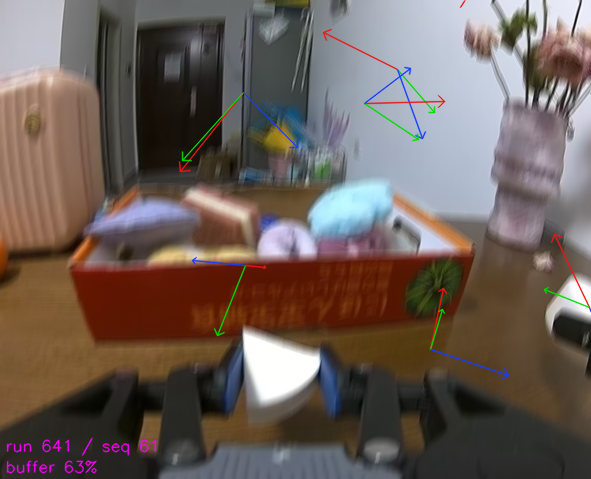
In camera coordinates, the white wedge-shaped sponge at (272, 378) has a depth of 124 mm.
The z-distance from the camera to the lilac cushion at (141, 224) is 251 mm.
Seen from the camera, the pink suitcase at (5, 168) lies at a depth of 306 mm.
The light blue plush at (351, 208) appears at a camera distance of 309 mm.
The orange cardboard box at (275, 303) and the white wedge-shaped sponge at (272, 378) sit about 125 mm from each other.
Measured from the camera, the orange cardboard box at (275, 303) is 249 mm away.
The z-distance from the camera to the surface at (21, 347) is 212 mm.
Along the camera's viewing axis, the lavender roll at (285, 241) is 314 mm out.
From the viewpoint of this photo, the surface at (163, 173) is 4427 mm away.
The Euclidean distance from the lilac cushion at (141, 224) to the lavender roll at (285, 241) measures 129 mm.
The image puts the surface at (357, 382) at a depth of 101 mm.
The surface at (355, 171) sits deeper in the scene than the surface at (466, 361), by 1659 mm.
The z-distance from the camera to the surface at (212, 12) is 3777 mm.
